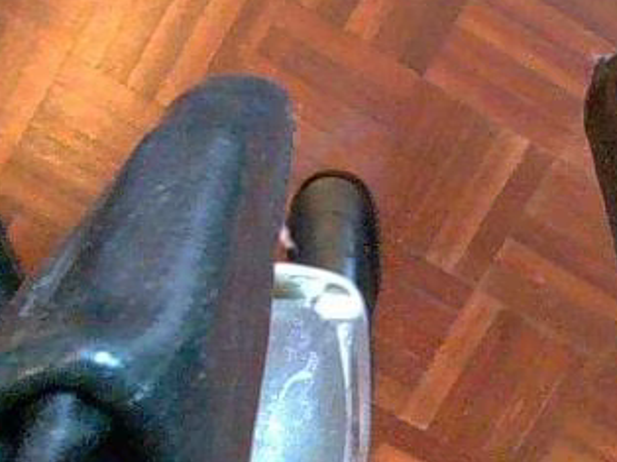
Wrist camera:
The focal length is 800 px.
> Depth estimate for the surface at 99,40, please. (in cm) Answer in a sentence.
Along the camera's viewing axis, the surface at 99,40 is 66.4 cm out.
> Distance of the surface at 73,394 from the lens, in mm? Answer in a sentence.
From where the picture was taken, the surface at 73,394 is about 62 mm away.
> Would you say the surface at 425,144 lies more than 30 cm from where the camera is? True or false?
True.
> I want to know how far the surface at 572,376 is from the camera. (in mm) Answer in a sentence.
From where the picture was taken, the surface at 572,376 is about 679 mm away.
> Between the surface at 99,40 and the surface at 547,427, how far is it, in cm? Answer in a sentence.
The surface at 547,427 and the surface at 99,40 are 50.6 cm apart.
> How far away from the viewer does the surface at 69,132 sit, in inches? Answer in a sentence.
The surface at 69,132 lies at roughly 26.6 in from the camera.
